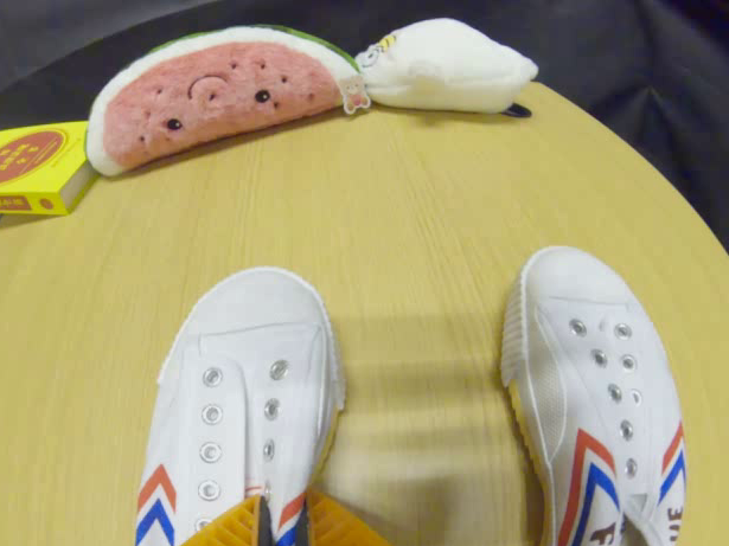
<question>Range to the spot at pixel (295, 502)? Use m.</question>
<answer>0.109 m</answer>
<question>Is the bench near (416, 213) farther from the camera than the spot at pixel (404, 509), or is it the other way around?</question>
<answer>the bench near (416, 213)</answer>
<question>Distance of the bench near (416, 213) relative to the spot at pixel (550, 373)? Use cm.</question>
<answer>16.6 cm</answer>
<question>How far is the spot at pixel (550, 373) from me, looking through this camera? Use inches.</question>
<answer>5.8 in</answer>
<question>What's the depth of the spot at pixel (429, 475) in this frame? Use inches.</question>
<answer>5.8 in</answer>
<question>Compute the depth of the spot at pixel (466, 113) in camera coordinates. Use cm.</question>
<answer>41.2 cm</answer>
